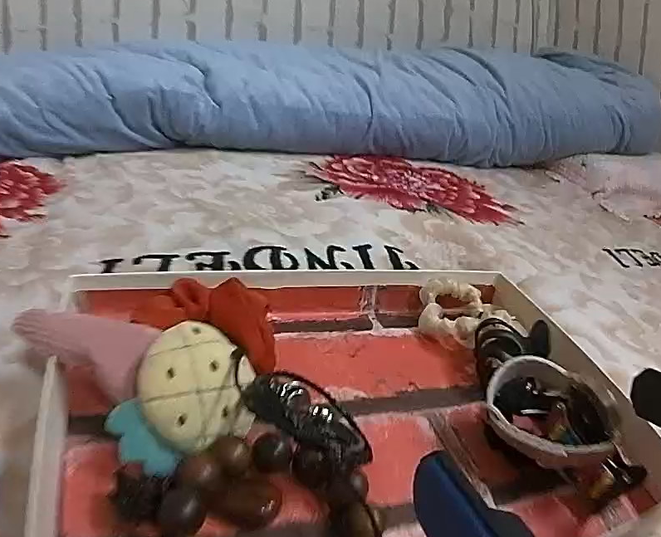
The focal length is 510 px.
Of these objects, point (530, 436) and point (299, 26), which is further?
point (299, 26)

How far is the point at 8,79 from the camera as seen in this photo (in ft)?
1.959

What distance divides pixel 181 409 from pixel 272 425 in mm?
53

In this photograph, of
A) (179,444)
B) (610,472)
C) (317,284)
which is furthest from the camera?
(317,284)

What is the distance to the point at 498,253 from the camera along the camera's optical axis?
512 millimetres

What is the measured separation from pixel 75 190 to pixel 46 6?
2.154 ft

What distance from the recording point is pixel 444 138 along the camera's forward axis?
2.707 ft

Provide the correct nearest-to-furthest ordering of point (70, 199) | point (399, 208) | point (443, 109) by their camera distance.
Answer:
point (70, 199), point (399, 208), point (443, 109)

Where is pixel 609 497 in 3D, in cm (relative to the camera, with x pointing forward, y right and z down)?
(24.7, 17.3, 12.4)

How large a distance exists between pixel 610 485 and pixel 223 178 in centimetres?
52.6

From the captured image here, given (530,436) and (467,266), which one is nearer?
(530,436)

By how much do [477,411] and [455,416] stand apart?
0.019 metres

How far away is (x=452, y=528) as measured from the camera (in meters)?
0.096

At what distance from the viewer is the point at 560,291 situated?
0.461 metres

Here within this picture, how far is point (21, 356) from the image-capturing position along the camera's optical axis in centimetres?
26.7

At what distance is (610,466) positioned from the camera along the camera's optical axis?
0.777 ft

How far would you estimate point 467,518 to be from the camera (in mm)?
91

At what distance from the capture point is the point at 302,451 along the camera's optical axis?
0.221 m

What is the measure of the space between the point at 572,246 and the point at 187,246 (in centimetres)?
46.8

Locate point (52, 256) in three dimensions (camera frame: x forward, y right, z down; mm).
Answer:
(384, -230, -14)

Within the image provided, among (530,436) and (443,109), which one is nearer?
(530,436)

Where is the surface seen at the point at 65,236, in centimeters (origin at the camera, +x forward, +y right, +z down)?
(42.4, -23.9, -3.3)

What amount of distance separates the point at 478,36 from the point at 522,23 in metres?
0.176
